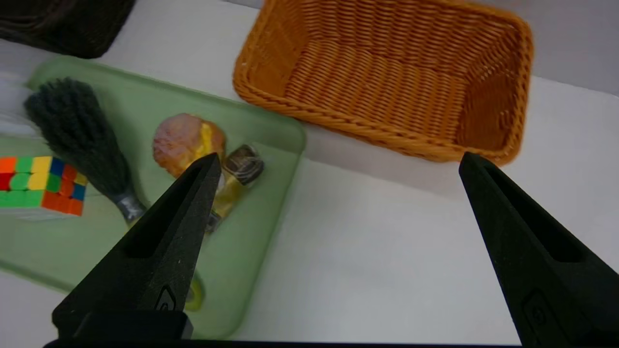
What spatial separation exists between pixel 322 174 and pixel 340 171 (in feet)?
0.074

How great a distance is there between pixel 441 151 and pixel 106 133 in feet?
1.098

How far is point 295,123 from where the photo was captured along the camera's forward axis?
0.389m

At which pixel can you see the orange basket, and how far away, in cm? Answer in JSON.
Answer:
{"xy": [387, 81], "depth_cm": 40.5}

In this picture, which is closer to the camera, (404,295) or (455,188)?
(404,295)

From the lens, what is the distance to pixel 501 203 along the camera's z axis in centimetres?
9.1

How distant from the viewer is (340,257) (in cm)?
34.3

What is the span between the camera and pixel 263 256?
0.340 metres

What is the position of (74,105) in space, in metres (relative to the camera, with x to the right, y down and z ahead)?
(-0.257, -0.076, 0.336)

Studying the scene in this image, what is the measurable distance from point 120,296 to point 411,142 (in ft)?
0.892

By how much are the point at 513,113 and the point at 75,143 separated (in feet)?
1.399

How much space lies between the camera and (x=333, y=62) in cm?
41.6

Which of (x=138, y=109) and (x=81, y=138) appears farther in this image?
(x=138, y=109)

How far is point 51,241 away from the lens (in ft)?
1.145

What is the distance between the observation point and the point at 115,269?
69 millimetres

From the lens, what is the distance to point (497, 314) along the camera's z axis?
321 mm

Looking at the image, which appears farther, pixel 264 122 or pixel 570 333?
pixel 264 122

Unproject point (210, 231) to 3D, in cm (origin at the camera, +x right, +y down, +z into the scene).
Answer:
(-11.1, 6.1, 34.3)
